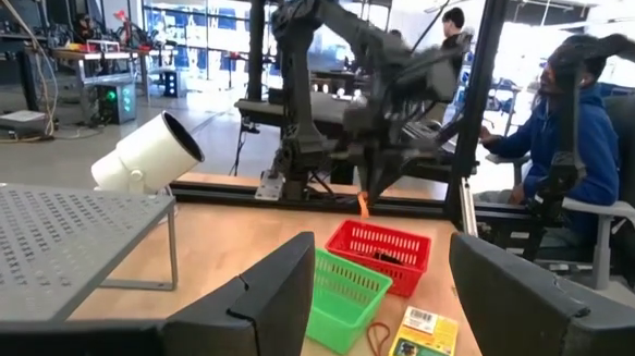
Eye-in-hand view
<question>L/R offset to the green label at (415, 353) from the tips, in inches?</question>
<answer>Right: 2.5 inches.</answer>
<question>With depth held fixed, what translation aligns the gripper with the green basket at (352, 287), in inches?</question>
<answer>Left: 0.4 inches, down: 10.0 inches.</answer>
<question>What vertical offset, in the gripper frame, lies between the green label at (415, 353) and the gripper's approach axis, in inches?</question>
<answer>Down: 10.6 inches.</answer>
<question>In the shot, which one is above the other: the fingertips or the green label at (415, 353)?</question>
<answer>The fingertips.</answer>
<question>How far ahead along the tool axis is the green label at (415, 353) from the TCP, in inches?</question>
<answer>Approx. 8.6 inches.</answer>
